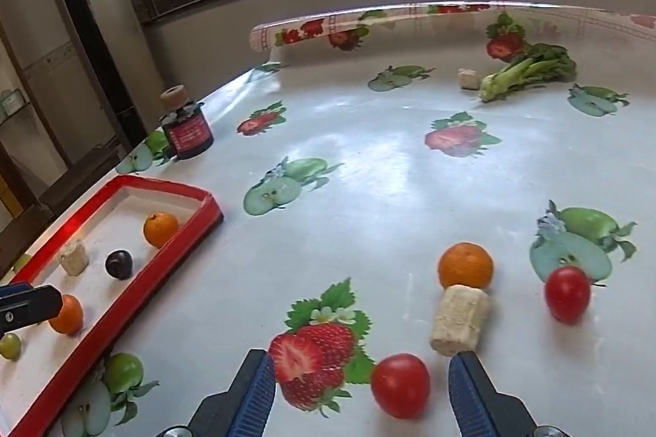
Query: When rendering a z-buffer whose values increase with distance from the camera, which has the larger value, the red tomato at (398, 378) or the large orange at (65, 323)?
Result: the large orange
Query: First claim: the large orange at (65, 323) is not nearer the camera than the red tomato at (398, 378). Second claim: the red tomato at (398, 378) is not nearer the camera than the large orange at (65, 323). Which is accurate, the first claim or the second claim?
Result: the first claim
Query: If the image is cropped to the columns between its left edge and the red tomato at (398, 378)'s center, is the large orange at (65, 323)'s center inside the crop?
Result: yes
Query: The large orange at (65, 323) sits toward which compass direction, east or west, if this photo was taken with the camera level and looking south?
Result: east
